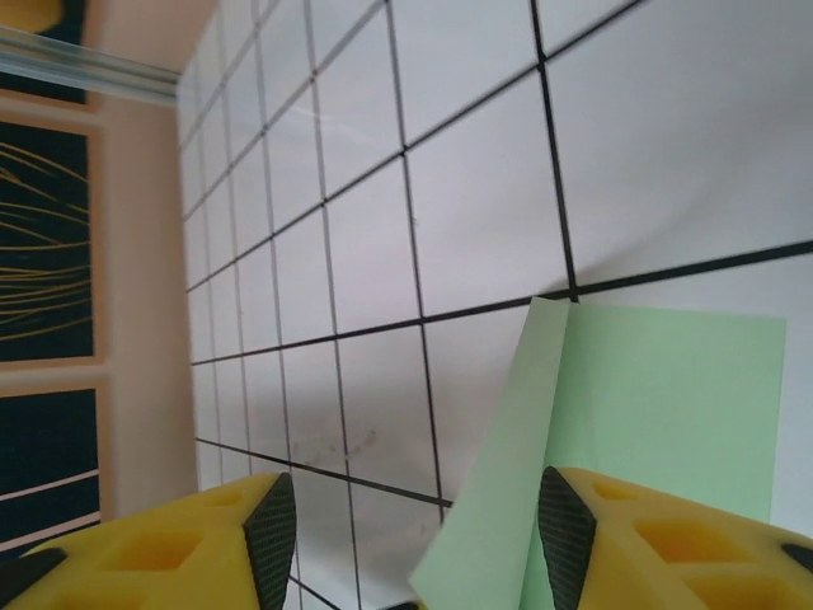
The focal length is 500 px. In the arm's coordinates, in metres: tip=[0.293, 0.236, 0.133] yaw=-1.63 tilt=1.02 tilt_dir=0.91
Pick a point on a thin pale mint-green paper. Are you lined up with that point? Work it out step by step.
Thin pale mint-green paper: at (667, 397)
Spot straight below the gripper: (711, 418)
Offset right in the image ≈ -0.013 m
Offset up in the image ≈ 0.006 m
Image right, in the arm's axes = (cos(yaw), sin(yaw)) = (cos(-1.63), sin(-1.63)) = (-0.059, -0.998)
Image up, in the arm's axes = (-sin(yaw), cos(yaw)) = (0.998, -0.059)
Move = offset right × image right + offset up × image up = -0.013 × (-0.059, -0.998) + 0.006 × (0.998, -0.059) = (0.007, 0.013) m
Goal = tip + move = (0.293, 0.236) + (0.007, 0.013) = (0.300, 0.249) m
Length of the move = √(0.007² + 0.013²) = 0.015 m
Lined up (within 0.02 m)? 0.015 < 0.02, so yes
